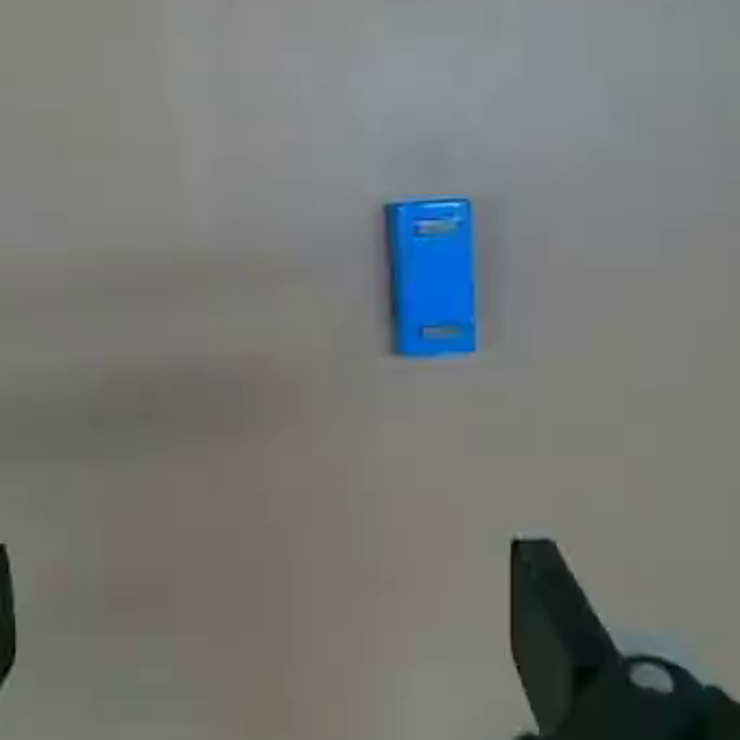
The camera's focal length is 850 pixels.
[request] Tell me how wide the eraser is.
[reply] 2.4in
